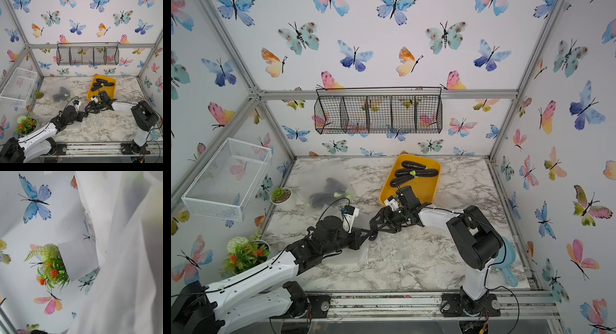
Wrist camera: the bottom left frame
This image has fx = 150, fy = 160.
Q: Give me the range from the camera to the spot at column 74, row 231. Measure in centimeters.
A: Roughly 63.1 centimeters.
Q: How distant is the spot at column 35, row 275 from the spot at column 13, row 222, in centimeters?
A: Roughly 19.7 centimeters.
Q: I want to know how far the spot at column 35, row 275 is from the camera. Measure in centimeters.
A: Roughly 66.3 centimeters.
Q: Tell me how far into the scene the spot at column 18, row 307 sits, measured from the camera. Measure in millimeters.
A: Roughly 690 millimeters.
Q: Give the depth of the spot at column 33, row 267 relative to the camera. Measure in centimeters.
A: Roughly 65.3 centimeters.
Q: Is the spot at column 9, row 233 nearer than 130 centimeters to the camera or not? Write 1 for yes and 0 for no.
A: 1
